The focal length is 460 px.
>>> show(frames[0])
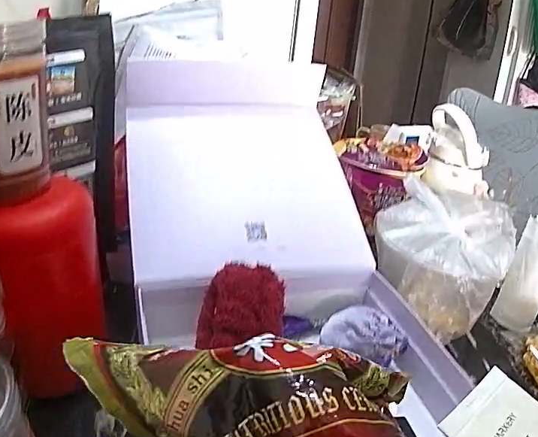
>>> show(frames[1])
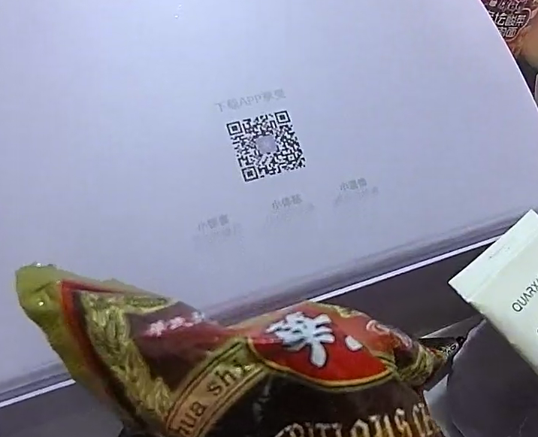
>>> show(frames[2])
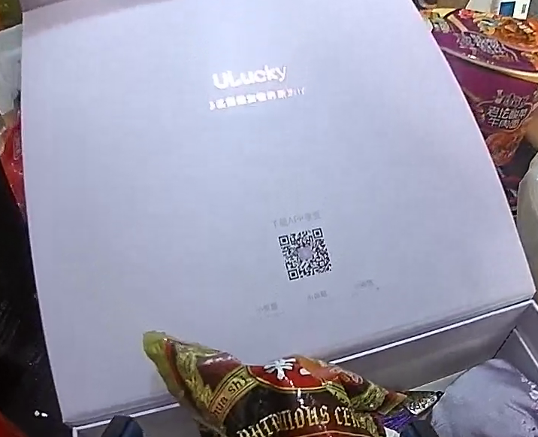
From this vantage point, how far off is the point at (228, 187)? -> About 0.194m.
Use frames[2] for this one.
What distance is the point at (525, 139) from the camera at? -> 0.391m, roughly.
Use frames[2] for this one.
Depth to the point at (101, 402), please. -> I'd estimate 0.160m.
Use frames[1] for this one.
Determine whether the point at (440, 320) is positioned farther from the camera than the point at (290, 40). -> Yep
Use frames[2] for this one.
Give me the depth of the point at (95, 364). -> Around 0.165m.
